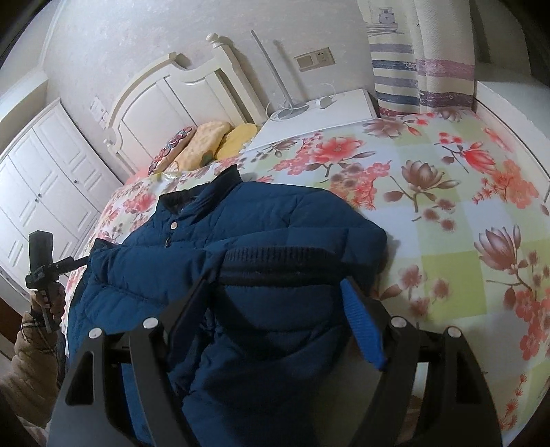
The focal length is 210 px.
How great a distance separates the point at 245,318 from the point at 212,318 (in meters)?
0.02

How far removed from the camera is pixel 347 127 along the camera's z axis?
32.4 cm

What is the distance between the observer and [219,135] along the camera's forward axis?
1.04 m

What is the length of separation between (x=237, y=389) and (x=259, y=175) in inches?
12.11

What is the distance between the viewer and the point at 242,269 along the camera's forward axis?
0.12 meters

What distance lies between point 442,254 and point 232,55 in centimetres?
115.1

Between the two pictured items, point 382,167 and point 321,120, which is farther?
point 321,120

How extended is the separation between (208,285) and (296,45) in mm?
1071

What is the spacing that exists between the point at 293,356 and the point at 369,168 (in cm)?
22.5

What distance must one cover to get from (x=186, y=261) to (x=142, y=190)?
550mm

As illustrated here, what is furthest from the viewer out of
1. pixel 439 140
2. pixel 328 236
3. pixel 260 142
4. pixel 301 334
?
pixel 260 142

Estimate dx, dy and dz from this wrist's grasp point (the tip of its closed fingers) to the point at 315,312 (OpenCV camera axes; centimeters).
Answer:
(2.1, 1.2, -1.8)

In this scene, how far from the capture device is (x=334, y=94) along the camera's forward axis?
866 millimetres

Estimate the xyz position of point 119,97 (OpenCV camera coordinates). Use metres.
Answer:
(-1.165, -0.954, 1.015)

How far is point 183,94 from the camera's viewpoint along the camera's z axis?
996mm

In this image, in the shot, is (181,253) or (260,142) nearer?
(181,253)

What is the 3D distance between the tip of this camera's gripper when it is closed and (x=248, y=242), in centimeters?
7.1

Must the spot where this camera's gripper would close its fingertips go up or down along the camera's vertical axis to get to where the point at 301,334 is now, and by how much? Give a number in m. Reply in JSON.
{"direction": "down", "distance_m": 0.026}

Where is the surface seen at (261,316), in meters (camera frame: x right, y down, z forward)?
(-0.008, 0.052, 0.114)

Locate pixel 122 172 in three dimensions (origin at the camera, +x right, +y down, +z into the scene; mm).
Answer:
(-1630, -567, 1765)

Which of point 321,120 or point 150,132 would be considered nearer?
point 321,120

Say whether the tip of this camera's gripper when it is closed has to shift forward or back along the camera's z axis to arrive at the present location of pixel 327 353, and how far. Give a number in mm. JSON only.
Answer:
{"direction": "back", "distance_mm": 26}

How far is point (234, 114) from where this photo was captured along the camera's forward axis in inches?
41.78

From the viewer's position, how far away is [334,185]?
0.25 meters

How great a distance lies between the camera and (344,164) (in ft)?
0.87

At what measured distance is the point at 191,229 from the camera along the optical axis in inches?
11.37

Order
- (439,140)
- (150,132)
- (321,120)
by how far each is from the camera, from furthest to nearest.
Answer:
(150,132)
(321,120)
(439,140)
